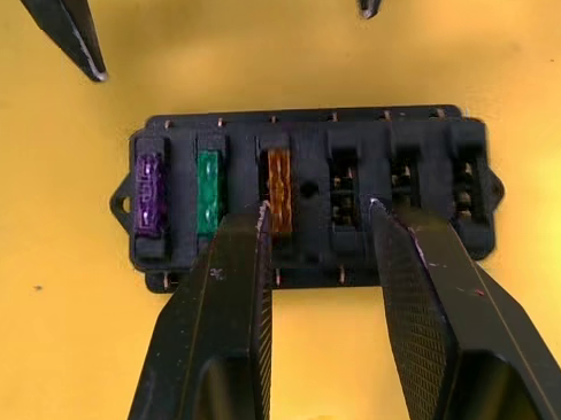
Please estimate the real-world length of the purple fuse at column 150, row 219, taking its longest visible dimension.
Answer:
2.0cm
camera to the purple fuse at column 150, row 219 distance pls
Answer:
10.5cm
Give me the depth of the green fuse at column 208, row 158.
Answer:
10.7cm
